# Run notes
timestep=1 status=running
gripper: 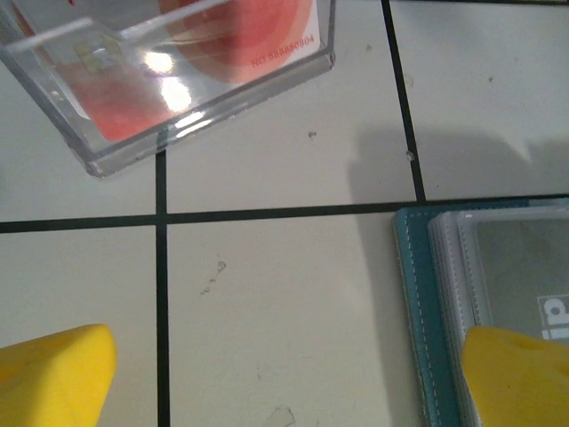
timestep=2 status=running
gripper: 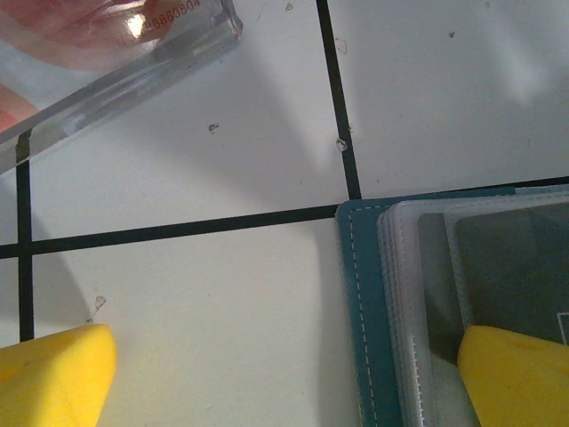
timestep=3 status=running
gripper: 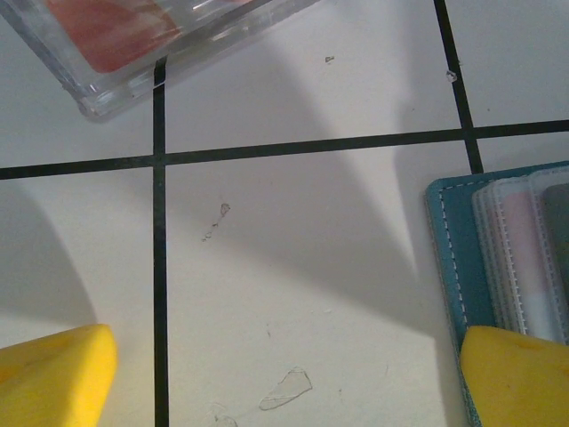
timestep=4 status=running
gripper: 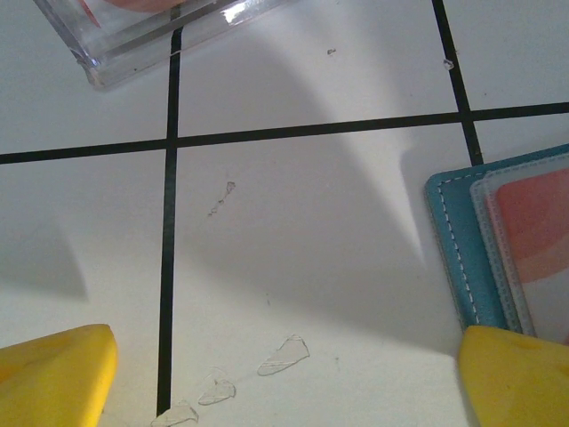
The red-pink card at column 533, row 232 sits 2.9in from the gripper's fingertips.
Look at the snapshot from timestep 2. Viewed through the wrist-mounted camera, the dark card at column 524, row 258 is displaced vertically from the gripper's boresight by 0.7in up.
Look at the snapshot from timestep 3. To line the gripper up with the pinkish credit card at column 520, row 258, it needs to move 2.4in to the right.
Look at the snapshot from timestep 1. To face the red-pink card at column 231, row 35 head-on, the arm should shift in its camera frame up.
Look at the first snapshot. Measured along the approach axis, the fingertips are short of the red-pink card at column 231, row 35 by 2.4in.
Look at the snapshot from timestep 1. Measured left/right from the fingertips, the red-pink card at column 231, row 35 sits 0.7in to the left.
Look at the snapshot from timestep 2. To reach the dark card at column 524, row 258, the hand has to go right.
